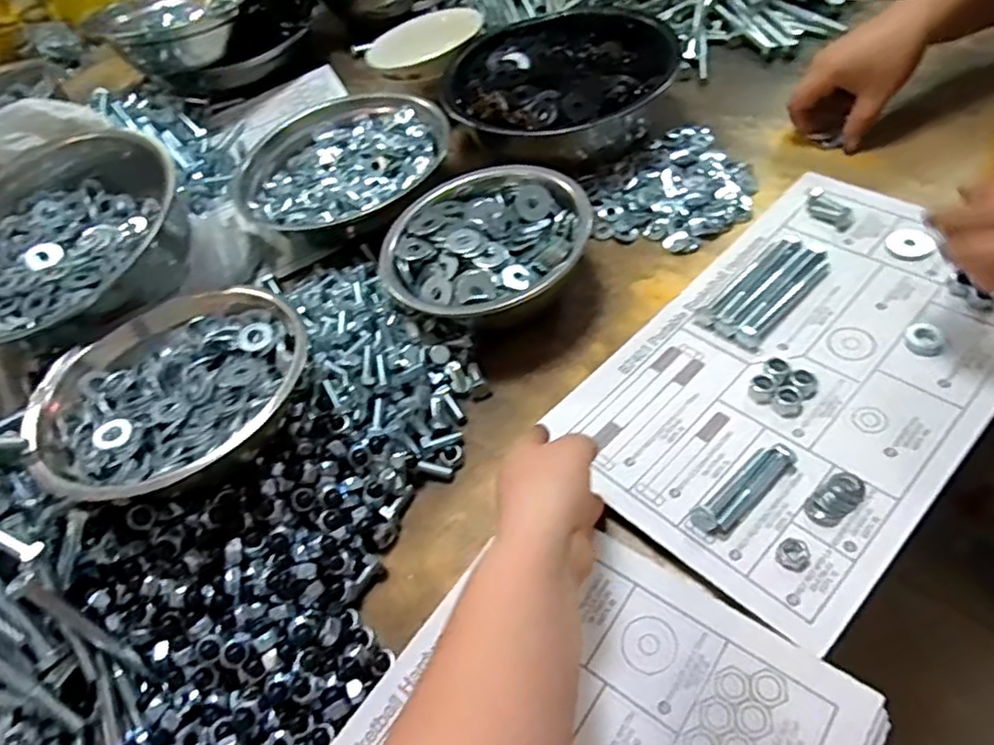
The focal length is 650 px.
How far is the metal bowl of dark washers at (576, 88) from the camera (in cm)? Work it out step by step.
Edges: (443, 105), (681, 55)
Physical size: about 25.7 cm
Size in pixels = sqrt((681 - 443)^2 + (105 - 55)^2) = 243 px
Depth = focal length * physical size / size in pixels = 650 * 25.7 / 243 = 68.7 cm
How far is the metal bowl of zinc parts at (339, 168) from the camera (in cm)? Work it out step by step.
Edges: (244, 218), (447, 116)
Physical size: about 23.5 cm
Size in pixels = sqrt((447 - 244)^2 + (218 - 116)^2) = 227 px
Depth = focal length * physical size / size in pixels = 650 * 23.5 / 227 = 67.3 cm
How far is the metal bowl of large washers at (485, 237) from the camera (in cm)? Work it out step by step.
Edges: (381, 246), (586, 246)
Physical size: about 17.4 cm
Size in pixels = 586 - 381 = 205 px
Depth = focal length * physical size / size in pixels = 650 * 17.4 / 205 = 55.2 cm
